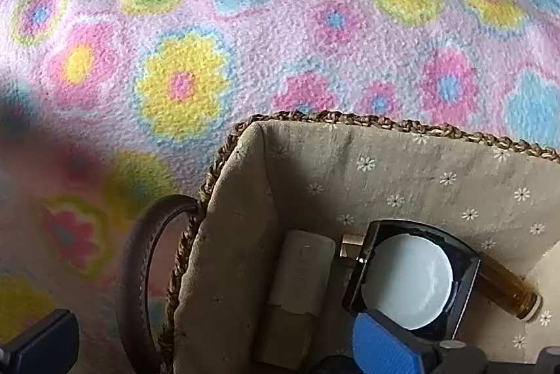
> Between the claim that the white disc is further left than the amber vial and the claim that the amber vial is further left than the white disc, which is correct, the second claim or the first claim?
the first claim
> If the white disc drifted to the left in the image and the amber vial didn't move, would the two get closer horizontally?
no
